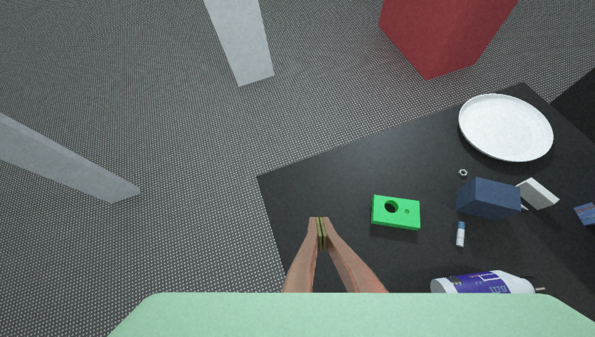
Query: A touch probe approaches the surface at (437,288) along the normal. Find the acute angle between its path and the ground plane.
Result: 0 degrees
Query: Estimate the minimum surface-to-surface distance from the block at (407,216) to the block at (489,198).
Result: 7 cm
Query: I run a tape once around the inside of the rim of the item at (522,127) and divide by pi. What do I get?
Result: 17 cm
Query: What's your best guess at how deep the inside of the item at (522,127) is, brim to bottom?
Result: 2 cm
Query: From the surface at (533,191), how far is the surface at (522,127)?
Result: 17 cm
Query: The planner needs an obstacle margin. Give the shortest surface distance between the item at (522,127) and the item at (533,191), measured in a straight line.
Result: 4 cm
